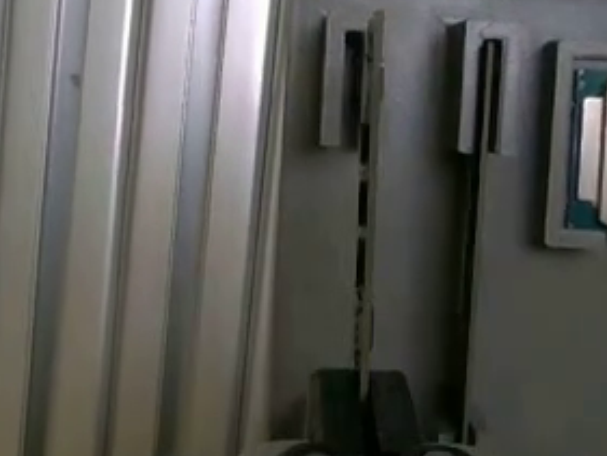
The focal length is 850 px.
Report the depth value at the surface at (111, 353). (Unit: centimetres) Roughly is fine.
about 26 centimetres
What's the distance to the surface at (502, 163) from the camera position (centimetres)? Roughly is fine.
about 24 centimetres
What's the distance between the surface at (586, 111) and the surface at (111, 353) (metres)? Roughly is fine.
about 0.15 metres
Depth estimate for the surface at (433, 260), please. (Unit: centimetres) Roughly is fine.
about 25 centimetres
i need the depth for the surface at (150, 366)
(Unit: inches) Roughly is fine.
about 10 inches
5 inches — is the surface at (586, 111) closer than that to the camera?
no
